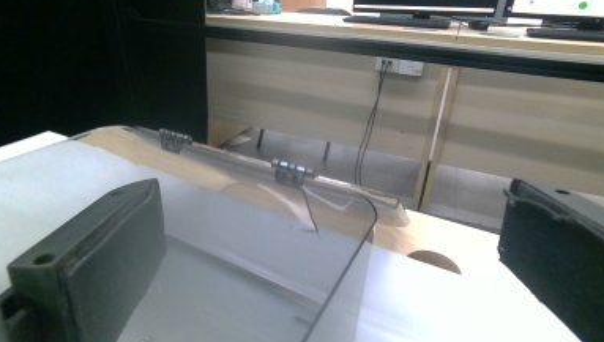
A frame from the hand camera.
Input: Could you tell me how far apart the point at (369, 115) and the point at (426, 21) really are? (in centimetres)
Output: 47.5 centimetres
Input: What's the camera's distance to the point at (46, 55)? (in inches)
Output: 45.3 inches
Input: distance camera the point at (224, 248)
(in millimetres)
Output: 293 millimetres
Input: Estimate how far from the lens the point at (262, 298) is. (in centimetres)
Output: 24.9 centimetres
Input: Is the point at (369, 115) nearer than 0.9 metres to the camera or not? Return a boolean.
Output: false
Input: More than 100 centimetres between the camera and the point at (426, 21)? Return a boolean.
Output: true
